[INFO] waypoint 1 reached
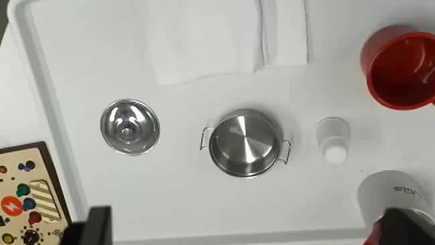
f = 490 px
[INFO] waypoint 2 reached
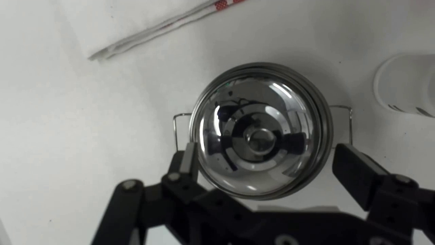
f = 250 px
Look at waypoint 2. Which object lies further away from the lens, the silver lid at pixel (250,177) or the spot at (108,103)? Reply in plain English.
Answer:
The spot at (108,103) is further.
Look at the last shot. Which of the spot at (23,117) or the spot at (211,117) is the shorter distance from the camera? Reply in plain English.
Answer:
It looks like the spot at (211,117) is nearer.
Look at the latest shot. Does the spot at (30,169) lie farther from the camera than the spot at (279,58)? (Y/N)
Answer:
Y
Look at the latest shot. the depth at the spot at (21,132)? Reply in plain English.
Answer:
About 239 mm.
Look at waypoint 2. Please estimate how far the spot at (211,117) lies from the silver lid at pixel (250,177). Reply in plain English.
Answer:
It comes to 51 mm.
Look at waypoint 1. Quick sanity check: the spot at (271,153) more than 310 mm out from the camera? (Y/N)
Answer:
Y
